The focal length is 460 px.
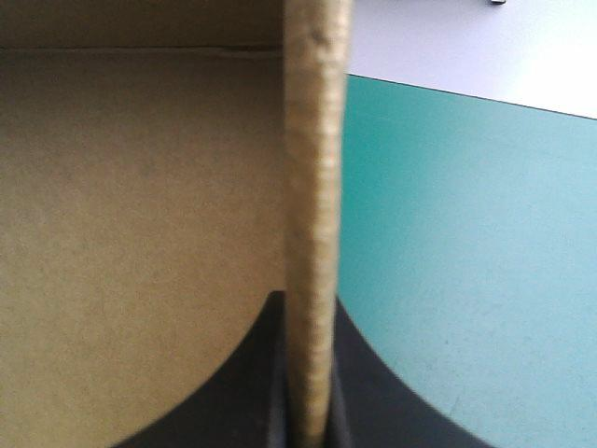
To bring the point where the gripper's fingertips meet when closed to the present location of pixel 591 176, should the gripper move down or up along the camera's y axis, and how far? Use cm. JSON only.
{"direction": "up", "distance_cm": 5.4}

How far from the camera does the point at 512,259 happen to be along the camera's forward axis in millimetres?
367

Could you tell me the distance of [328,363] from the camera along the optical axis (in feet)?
0.27

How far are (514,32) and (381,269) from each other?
1.132ft

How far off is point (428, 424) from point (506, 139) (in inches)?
16.60

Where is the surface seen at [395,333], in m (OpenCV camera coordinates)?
(0.074, 0.100, 0.351)

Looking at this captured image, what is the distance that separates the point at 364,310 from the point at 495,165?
184 mm

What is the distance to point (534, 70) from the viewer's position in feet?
1.62

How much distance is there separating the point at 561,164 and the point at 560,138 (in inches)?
1.21

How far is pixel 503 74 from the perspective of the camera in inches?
19.80

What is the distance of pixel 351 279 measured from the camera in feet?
1.25

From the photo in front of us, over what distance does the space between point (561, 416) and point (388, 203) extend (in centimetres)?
20.1

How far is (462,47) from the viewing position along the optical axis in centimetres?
54.0

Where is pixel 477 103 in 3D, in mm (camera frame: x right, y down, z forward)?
(181, -100, 469)

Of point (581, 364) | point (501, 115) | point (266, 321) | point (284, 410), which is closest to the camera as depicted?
point (284, 410)

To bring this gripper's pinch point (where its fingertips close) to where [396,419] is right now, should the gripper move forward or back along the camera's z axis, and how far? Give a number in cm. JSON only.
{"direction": "back", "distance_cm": 5.6}

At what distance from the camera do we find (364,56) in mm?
558

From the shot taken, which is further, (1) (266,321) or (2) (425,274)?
(2) (425,274)

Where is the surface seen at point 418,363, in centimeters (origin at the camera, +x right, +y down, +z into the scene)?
(8.8, 11.7, 33.6)

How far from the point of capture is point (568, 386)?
310 millimetres

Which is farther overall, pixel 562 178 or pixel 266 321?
pixel 562 178

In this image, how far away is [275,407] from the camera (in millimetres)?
69

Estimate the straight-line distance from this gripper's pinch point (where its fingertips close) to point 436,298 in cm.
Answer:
26.5

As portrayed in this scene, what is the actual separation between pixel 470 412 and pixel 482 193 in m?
0.18

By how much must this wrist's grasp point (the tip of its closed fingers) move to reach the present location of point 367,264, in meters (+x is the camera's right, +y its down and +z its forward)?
(0.058, 0.020, 0.265)

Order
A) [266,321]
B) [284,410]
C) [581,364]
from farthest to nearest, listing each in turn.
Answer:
[581,364] > [266,321] > [284,410]

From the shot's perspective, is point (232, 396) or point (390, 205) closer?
point (232, 396)
